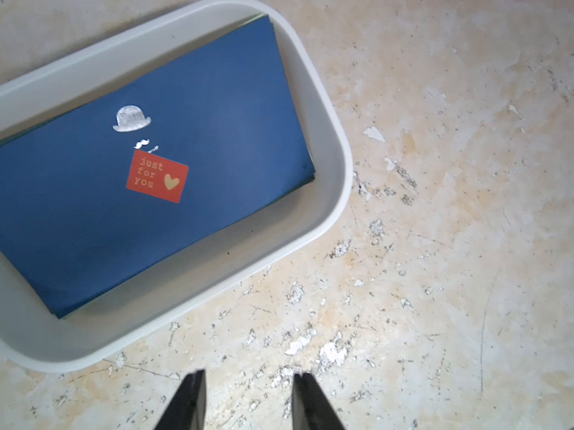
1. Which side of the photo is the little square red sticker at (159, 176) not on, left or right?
right
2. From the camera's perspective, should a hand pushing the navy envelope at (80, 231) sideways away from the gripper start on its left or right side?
right
